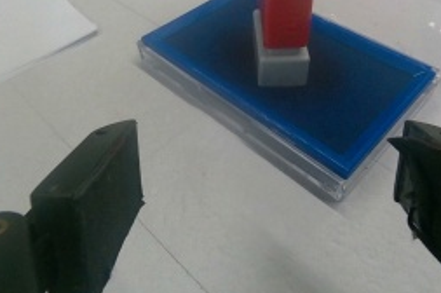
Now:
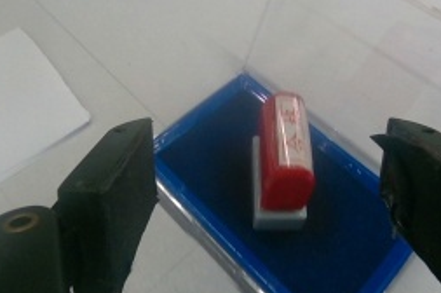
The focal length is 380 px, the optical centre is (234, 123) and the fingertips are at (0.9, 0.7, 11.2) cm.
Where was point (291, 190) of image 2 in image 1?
[292, 6]
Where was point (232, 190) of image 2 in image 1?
[236, 60]
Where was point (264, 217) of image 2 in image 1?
[267, 60]
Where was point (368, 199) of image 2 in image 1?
[366, 60]
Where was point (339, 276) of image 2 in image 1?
[347, 116]
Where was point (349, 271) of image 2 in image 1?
[357, 112]
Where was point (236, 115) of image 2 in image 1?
[235, 11]
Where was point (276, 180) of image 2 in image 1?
out of view
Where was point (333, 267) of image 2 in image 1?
[341, 110]
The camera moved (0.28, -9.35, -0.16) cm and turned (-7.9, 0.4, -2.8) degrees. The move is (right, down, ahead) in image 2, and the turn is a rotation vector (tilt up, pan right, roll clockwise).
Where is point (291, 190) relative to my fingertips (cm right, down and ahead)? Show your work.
In image 1: (292, 6)
Lens distortion: small
Without the rotation = (292, 6) rotated by (7.9, -0.4, 2.8) degrees = (300, -51)
Parallax in y = -51 − 190 = -241 px
Pixels from centre = -51 − 123 = -174 px
Depth = (focal length × move down − pixels from centre × move ahead) ÷ parallax = (380 × (-9.35) − (-174) × (-0.16)) ÷ (-241) = (-3553 − 27.84) ÷ (-241) = -3580.84 ÷ (-241) = 14.9 cm
Right of the camera = (x − centre x) × depth ÷ focal length = (291 − 234) × 14.9 ÷ 380 = 2.2 cm
Down from the camera = (y − centre y) × depth ÷ focal length = (190 − 123) × 14.9 ÷ 380 = 2.6 cm
From the fingertips = (right, down, depth) − fingertips = (2.2, 2.6, 14.9) − (0.9, 0.7, 11.2) = (1.3, 1.9, 3.7) cm
Is that point where the fingertips would close? no
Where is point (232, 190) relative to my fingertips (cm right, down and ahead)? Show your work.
In image 1: (236, 60)
Lens distortion: small
Without the rotation = (236, 60) rotated by (7.9, -0.4, 2.8) degrees = (238, 5)
Parallax in y = 5 − 190 = -185 px
Pixels from centre = 5 − 123 = -118 px
Depth = (focal length × move down − pixels from centre × move ahead) ÷ parallax = (380 × (-9.35) − (-118) × (-0.16)) ÷ (-185) = (-3553 − 18.88) ÷ (-185) = -3571.88 ÷ (-185) = 19.3 cm
Right of the camera = (x − centre x) × depth ÷ focal length = (232 − 234) × 19.3 ÷ 380 = -0.1 cm
Down from the camera = (y − centre y) × depth ÷ focal length = (190 − 123) × 19.3 ÷ 380 = 3.4 cm
From the fingertips = (right, down, depth) − fingertips = (-0.1, 3.4, 19.3) − (0.9, 0.7, 11.2) = (-1.0, 2.7, 8.1) cm
Is that point where the fingertips would close? no
